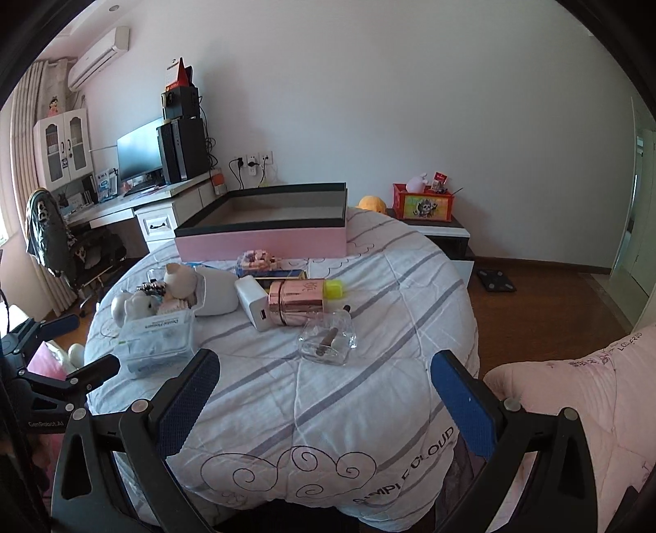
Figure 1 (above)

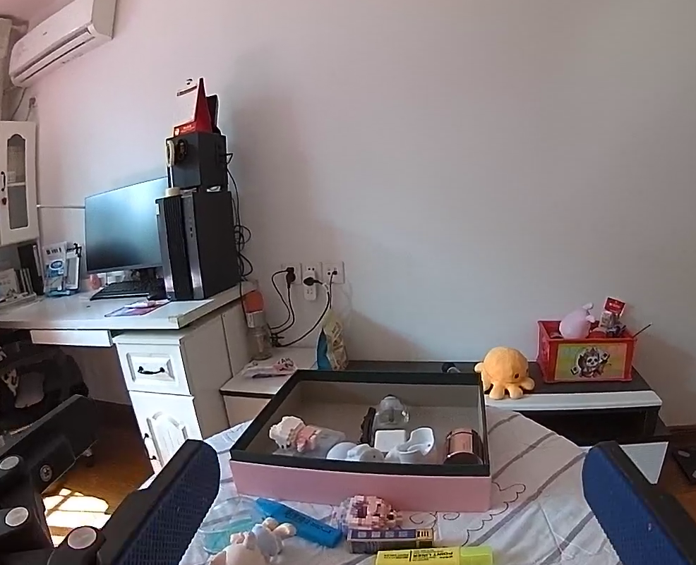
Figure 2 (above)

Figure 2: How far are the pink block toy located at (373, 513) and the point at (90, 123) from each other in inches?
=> The distance separating the pink block toy located at (373, 513) and the point at (90, 123) is roughly 91.0 in.
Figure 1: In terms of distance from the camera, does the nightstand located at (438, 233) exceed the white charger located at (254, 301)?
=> yes
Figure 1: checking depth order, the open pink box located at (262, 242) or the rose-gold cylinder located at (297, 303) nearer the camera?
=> Of the open pink box located at (262, 242) and the rose-gold cylinder located at (297, 303), the camera is closer to the rose-gold cylinder.
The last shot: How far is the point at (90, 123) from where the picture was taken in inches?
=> Relative to the camera, the point at (90, 123) sits at a depth of 74.2 in.
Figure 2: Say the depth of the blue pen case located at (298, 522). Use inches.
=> The blue pen case located at (298, 522) lies at roughly 15.0 in from the camera.
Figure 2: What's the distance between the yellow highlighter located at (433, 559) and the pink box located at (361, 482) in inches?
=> From the yellow highlighter located at (433, 559) to the pink box located at (361, 482) it is 4.6 in.
